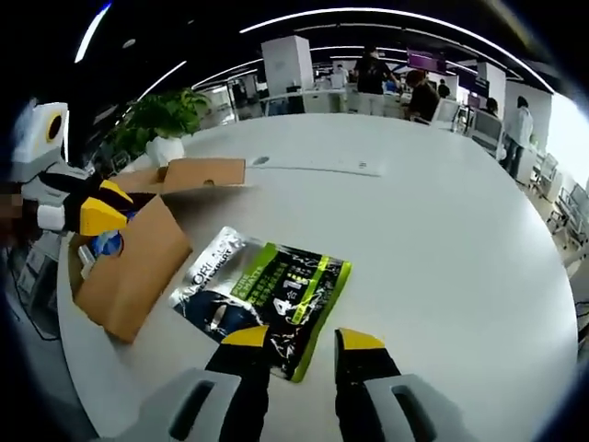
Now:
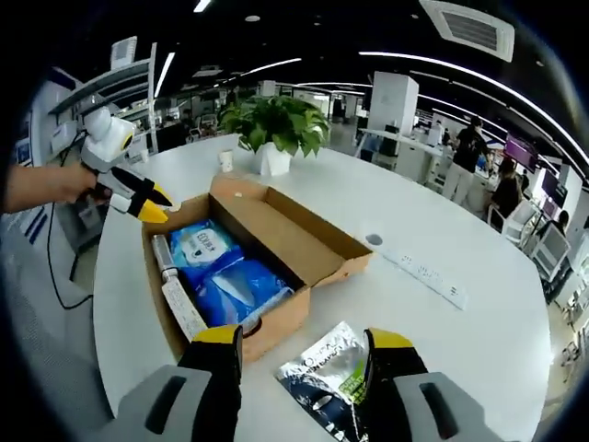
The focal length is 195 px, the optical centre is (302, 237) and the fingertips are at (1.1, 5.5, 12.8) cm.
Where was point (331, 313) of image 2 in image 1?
[216, 228]
